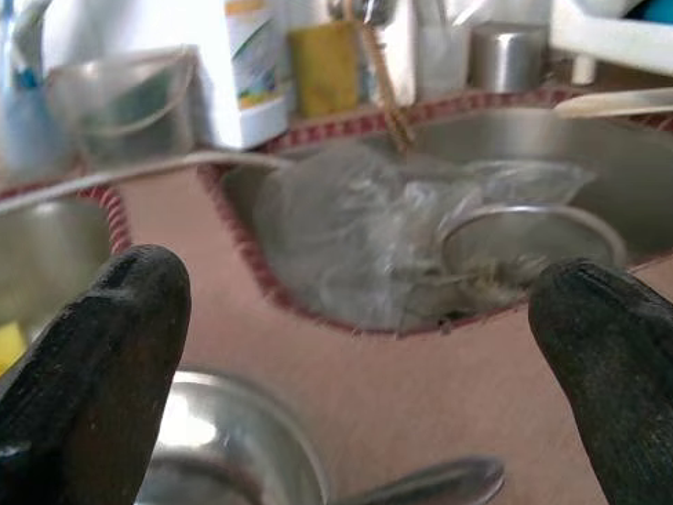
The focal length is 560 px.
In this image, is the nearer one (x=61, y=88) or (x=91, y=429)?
(x=91, y=429)

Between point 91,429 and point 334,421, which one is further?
point 334,421

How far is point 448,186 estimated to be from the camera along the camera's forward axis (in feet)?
1.985

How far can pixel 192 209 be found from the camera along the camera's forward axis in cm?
41.5

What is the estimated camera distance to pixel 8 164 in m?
0.476

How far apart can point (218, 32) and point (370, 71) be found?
0.195m

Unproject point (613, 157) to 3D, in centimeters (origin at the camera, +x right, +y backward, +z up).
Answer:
(28.1, -56.8, 9.7)

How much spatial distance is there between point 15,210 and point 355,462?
0.394m

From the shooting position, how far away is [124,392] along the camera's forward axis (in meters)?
0.071

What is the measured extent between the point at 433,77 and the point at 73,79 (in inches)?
14.40

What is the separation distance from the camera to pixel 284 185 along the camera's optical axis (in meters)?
0.490

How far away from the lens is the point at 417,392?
236 mm

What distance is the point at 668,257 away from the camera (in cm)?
31.6

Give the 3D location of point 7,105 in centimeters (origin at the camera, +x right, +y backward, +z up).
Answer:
(-27.4, -45.2, 12.2)

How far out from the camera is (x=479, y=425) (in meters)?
0.217

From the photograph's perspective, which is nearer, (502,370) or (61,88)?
(502,370)

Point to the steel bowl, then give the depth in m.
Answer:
(217, 461), 0.205 m

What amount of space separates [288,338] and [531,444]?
120 mm
